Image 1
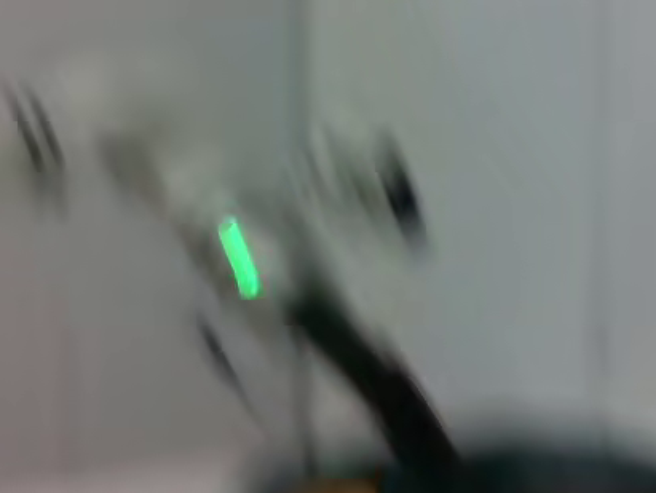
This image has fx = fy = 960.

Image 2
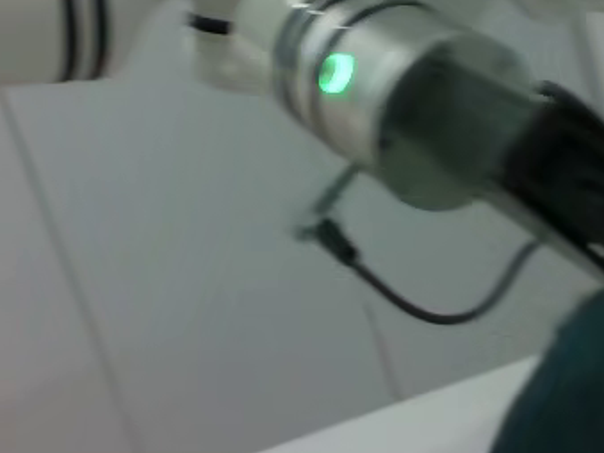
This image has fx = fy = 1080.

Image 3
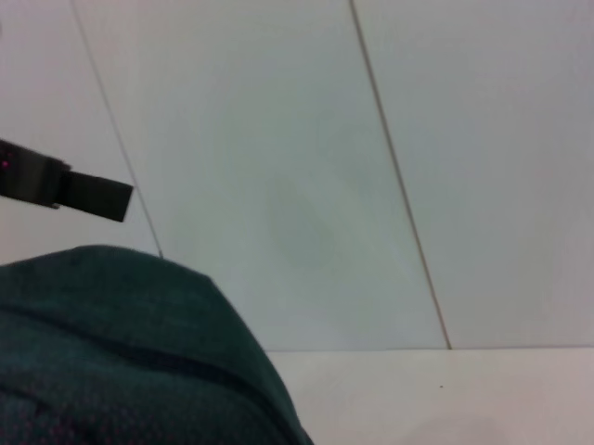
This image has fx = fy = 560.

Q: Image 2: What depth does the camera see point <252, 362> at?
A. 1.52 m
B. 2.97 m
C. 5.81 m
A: A.
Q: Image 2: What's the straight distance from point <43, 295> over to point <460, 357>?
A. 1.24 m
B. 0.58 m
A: B.
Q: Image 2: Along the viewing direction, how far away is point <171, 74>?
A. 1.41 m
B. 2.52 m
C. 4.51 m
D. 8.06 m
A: A.
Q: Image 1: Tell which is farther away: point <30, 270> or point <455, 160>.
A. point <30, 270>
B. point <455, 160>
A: A.
